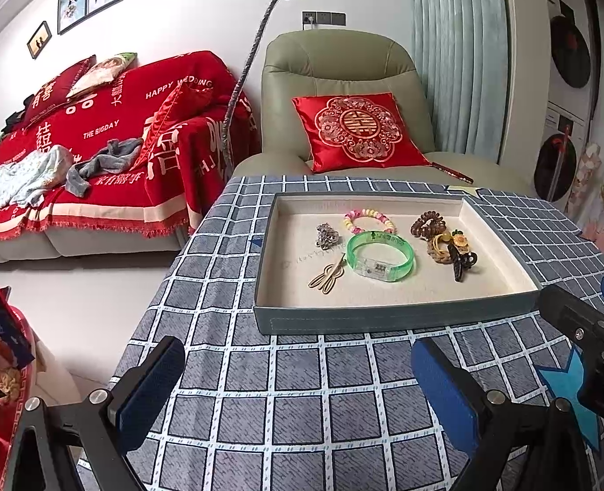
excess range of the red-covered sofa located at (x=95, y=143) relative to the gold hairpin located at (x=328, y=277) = 96 cm
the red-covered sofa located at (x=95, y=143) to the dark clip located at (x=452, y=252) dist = 182 cm
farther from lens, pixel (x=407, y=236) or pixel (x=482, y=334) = pixel (x=407, y=236)
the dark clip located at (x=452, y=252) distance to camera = 27 cm
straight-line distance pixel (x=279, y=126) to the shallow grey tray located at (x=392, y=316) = 100 cm
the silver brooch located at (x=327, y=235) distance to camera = 33 cm
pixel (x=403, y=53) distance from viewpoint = 103 cm
